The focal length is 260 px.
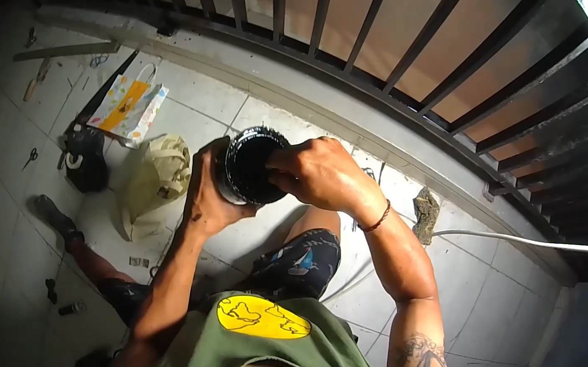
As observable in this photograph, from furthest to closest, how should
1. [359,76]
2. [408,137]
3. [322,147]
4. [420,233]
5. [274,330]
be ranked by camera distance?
[420,233] → [408,137] → [359,76] → [274,330] → [322,147]

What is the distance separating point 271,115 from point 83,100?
826 mm

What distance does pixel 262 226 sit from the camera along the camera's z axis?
2.609 feet

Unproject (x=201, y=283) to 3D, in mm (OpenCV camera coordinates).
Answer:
(-242, 274, 629)

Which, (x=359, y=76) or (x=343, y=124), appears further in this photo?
(x=343, y=124)

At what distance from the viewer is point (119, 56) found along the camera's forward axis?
0.842 m

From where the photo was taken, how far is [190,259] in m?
0.329

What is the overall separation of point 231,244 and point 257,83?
0.514 meters

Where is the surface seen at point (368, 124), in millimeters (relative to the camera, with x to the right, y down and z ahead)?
(221, -169, 723)

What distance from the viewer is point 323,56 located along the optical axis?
57.9 cm

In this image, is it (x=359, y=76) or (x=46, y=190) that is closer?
(x=359, y=76)

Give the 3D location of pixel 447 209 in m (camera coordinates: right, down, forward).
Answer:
(0.567, 0.099, 0.833)

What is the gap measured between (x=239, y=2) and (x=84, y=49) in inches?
38.35

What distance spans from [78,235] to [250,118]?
76.3 cm

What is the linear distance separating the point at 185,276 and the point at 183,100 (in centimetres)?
69.5

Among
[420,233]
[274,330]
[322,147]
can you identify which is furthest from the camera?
[420,233]

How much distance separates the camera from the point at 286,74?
720 millimetres

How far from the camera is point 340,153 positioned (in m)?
0.272

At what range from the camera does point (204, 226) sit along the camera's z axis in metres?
0.330

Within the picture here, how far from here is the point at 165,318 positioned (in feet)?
1.009

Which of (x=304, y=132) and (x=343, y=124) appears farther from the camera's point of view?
(x=304, y=132)

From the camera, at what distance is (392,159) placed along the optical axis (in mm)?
810

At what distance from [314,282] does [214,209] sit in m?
0.349
